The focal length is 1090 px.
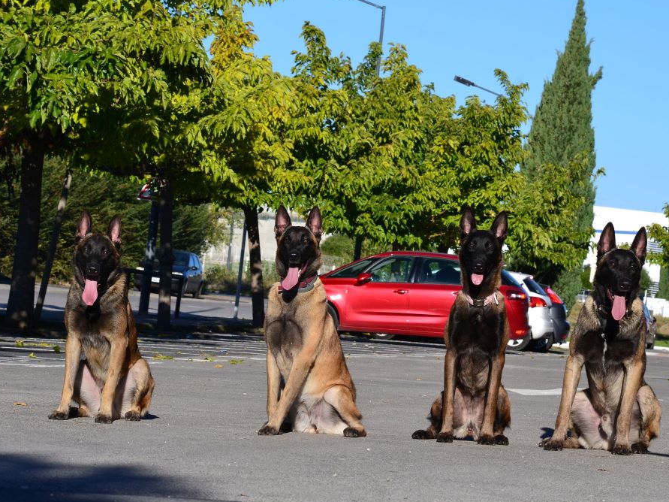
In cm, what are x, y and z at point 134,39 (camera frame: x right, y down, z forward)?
(-268, -284, 1470)

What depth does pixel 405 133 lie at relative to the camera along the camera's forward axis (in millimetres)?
26792

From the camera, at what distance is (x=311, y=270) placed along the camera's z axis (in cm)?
766

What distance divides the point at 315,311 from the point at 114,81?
8.04 metres

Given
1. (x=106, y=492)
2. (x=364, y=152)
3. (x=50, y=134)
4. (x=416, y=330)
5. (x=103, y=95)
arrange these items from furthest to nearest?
1. (x=364, y=152)
2. (x=416, y=330)
3. (x=50, y=134)
4. (x=103, y=95)
5. (x=106, y=492)

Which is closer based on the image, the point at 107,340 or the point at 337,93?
the point at 107,340

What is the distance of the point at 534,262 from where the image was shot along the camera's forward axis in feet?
128

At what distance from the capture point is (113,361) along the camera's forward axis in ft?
24.4

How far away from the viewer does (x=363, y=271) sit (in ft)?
72.7

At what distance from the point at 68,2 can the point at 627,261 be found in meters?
10.8

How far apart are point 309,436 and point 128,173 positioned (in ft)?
44.0

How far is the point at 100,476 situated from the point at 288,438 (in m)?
1.91

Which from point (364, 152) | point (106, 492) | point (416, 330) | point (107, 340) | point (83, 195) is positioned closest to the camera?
point (106, 492)

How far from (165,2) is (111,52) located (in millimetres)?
4172

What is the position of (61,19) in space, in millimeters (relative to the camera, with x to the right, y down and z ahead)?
(-3564, -3029, 14343)

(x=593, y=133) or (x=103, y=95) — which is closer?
(x=103, y=95)

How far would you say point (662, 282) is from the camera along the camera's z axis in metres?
78.5

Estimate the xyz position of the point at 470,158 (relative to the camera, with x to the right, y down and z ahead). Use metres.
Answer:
(3.59, -2.45, 28.84)

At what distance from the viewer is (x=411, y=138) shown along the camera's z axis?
27118 mm

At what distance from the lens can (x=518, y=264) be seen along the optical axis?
4798cm

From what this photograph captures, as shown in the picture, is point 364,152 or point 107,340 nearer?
point 107,340

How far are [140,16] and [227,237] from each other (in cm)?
4961

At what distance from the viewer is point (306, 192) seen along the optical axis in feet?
81.3
